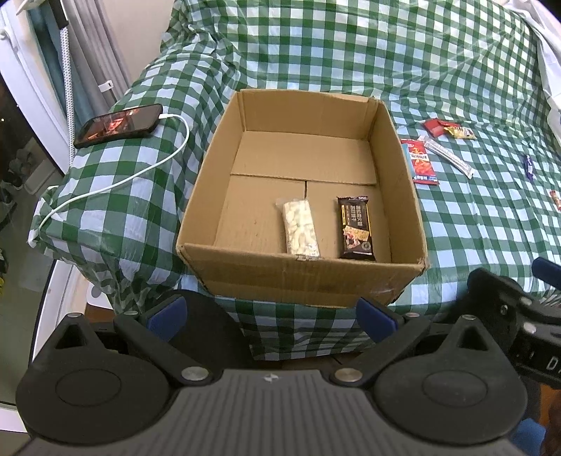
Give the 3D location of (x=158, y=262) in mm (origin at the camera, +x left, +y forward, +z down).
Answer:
(154, 326, 38)

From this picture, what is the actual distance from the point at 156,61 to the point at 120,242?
0.508m

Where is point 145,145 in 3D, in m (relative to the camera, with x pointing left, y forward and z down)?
(0.190, 0.340, -0.133)

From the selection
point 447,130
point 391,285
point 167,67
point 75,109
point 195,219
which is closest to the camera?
point 391,285

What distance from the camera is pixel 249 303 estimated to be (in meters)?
0.370

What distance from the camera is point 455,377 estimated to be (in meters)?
0.048

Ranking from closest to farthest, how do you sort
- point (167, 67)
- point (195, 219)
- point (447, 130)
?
point (195, 219)
point (167, 67)
point (447, 130)

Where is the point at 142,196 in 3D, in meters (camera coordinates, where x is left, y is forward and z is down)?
(0.172, 0.311, -0.050)

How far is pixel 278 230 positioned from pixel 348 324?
0.183 meters

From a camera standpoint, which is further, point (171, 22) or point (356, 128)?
point (171, 22)

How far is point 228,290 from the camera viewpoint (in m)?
0.345

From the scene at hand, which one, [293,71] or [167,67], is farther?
[293,71]

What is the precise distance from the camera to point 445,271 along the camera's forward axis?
0.356 meters

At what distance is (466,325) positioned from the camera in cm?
7.3

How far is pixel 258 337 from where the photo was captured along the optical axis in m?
0.443

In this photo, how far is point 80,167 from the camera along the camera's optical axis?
0.980ft

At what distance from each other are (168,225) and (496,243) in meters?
0.588

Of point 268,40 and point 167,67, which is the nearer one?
point 167,67

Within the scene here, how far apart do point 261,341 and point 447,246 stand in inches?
14.74

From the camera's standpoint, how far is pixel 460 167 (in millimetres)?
472

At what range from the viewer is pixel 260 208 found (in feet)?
1.352

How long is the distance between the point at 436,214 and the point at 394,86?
421mm

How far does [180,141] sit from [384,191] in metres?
0.348
